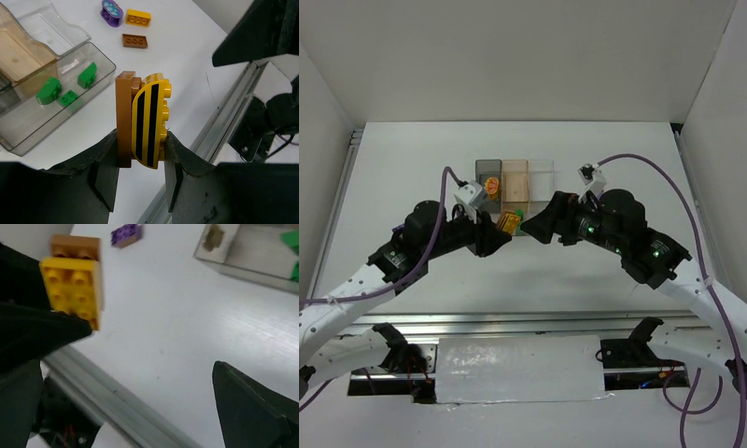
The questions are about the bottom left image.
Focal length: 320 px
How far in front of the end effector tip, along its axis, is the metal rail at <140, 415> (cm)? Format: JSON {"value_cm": 13.8}
